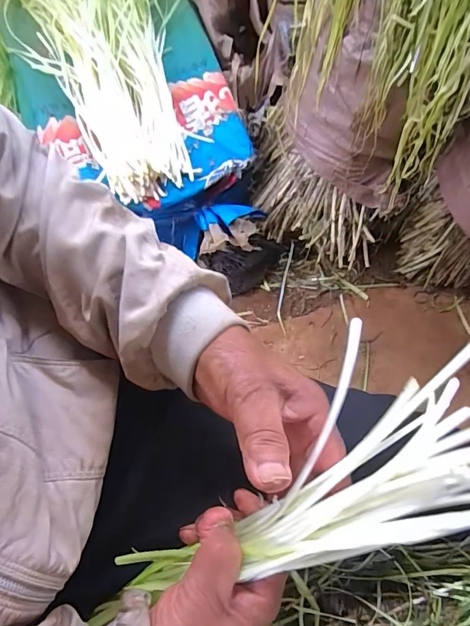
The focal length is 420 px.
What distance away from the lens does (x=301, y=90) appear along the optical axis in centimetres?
75.1

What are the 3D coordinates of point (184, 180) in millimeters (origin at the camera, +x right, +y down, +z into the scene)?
(-84, -211, 771)

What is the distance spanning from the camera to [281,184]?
83.8 centimetres

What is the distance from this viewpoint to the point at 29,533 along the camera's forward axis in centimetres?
24.5

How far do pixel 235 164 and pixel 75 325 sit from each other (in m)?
0.54

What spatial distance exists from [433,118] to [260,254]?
367 mm

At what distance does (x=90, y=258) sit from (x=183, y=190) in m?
0.49

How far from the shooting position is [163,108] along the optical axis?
2.672 ft

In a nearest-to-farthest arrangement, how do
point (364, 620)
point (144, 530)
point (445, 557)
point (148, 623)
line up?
point (148, 623) → point (144, 530) → point (364, 620) → point (445, 557)

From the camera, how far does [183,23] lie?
0.91 metres

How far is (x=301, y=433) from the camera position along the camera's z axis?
0.27 meters

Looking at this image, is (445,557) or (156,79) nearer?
(445,557)

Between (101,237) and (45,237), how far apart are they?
1.48 inches

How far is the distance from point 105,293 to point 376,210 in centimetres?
60.7

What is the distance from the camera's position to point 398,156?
0.70 metres

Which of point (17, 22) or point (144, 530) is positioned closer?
point (144, 530)

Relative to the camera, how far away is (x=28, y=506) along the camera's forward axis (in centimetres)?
25.0

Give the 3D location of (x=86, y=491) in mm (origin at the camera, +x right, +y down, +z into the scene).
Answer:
(-111, 135, 293)

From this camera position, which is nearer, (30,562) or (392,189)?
(30,562)

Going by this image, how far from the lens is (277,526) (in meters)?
0.25

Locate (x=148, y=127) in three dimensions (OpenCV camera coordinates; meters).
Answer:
(-0.143, -0.298, 0.788)

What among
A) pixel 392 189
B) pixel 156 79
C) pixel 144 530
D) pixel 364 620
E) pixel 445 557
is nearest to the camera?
pixel 144 530

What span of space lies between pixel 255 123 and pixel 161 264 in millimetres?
704
